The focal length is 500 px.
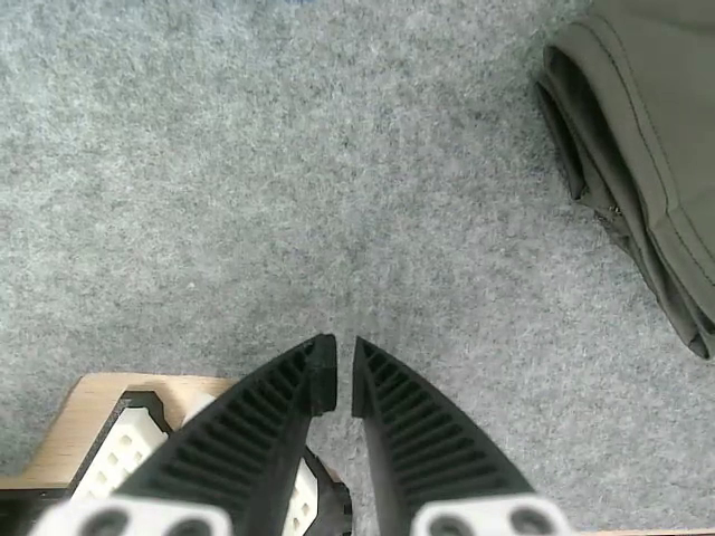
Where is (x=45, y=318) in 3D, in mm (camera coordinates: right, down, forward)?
(-137, 21, 215)

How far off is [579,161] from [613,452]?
156 millimetres

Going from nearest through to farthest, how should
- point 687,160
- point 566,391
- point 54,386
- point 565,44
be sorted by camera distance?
1. point 565,44
2. point 687,160
3. point 54,386
4. point 566,391

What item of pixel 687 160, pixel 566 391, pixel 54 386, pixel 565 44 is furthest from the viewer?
pixel 566 391

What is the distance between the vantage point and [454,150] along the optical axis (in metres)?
0.21

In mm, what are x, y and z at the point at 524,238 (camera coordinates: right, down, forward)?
(70, -14, 227)

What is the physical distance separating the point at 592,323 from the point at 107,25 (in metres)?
0.24

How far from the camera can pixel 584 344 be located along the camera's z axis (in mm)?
245

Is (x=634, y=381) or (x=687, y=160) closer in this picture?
(x=687, y=160)

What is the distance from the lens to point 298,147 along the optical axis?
20.6 cm

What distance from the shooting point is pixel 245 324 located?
0.724ft

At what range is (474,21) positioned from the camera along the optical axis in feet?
0.66

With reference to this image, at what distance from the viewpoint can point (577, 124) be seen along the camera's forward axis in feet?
0.65

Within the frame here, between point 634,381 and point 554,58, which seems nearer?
point 554,58

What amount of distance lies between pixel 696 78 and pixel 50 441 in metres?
0.31

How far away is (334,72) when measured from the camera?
0.657 ft

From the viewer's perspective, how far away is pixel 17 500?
23.7 centimetres

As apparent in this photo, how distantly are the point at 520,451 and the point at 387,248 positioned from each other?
128mm

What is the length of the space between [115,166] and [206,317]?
0.07 m

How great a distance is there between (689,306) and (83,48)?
0.873 feet

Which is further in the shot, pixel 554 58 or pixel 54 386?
pixel 54 386

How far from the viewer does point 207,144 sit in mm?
202

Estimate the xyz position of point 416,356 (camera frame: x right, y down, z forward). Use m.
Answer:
(0.022, 0.041, 0.236)
